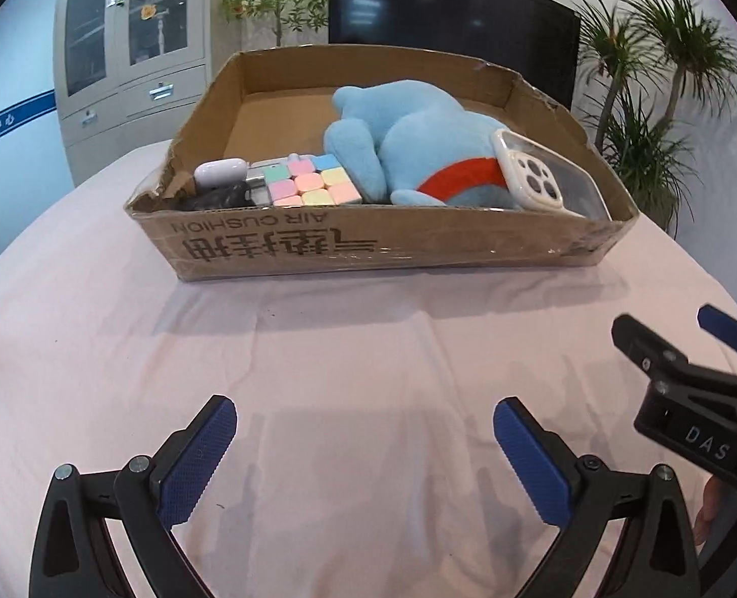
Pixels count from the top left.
How far apart are the white earbud case at pixel (221, 171) and the pastel puzzle cube at pixel (312, 180) in real space, point to point? Roughly is fine.
7 centimeters
How far apart are the blue plush toy at pixel (415, 140) and point (502, 167) in real space, point to point? Roughly is fine.
6 centimeters
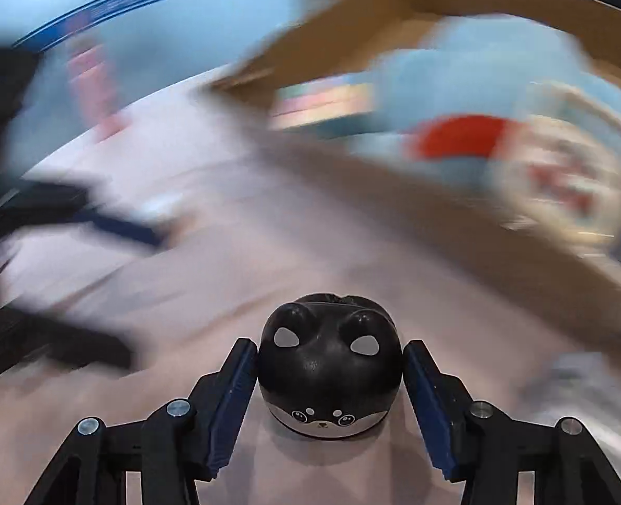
How far apart are point (90, 218) and point (298, 65) in real space, point to point? Roughly is fine.
26 centimeters
How far apart are the black animal-faced toy at pixel (329, 377) and point (76, 372) in real space, point to point? Roughly is fine.
19 centimeters
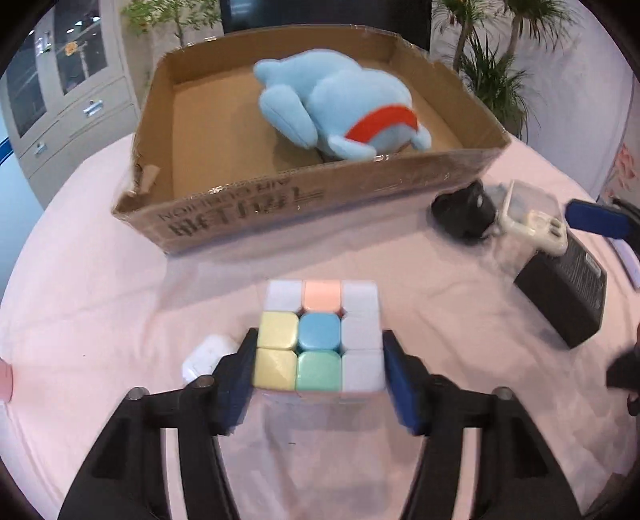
How far apart are the open cardboard box at pixel (280, 204) and the light blue plush toy at pixel (340, 104) in real space, point to point? Roughly is fine.
10 centimeters
How far apart are the pastel puzzle cube at pixel (320, 334) and the small white case at pixel (206, 356) in real space, point to point? Roughly is fine.
9 centimeters
